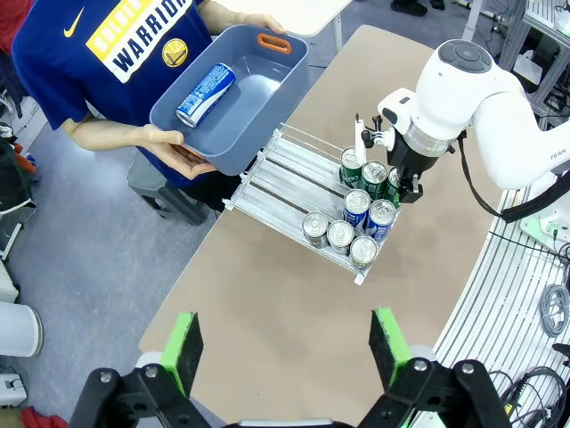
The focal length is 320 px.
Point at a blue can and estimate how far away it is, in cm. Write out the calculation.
Location: (357, 200)
Opposite edges: (344, 204), (367, 211)
Span in pixels = √((367 − 344)² + (211 − 204)²) = 24 px
Actual span ≈ 4.6 cm
Depth = focal length × actual span / span in pixels = 320 × 4.6 / 24 = 61.3 cm
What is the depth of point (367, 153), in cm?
77.4
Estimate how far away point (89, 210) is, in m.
1.913
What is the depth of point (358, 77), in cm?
85.1
